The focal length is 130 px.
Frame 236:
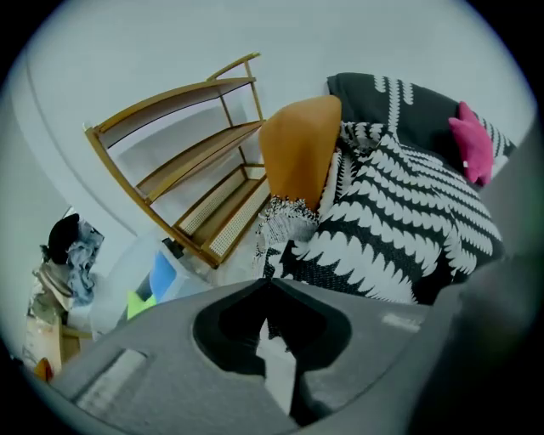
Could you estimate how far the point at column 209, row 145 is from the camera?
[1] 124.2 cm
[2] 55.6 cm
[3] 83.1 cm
[2]
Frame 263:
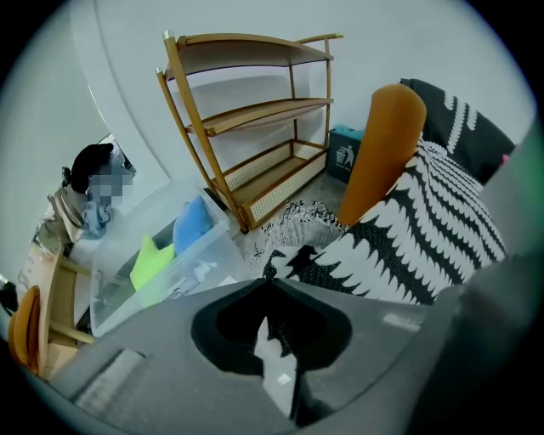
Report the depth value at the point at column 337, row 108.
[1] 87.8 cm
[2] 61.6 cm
[2]
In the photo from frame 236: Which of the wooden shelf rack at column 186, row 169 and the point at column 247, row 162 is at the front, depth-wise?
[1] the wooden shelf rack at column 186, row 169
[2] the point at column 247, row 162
[1]
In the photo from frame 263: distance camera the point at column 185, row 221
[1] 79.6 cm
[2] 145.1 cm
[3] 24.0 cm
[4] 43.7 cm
[4]
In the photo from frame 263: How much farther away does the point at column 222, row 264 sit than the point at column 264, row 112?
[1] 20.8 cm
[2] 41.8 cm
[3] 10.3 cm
[3]
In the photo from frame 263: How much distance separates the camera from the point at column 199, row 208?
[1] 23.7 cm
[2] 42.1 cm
[2]
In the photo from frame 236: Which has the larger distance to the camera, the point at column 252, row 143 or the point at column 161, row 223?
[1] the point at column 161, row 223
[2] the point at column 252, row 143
[2]
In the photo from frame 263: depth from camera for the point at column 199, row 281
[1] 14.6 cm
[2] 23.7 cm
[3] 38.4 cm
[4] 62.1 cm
[3]
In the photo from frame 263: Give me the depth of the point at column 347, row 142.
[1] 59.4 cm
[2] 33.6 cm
[1]
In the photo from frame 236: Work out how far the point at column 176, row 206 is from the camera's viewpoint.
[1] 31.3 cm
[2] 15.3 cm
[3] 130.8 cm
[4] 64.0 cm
[4]
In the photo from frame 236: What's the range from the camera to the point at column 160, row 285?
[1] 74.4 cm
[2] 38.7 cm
[2]
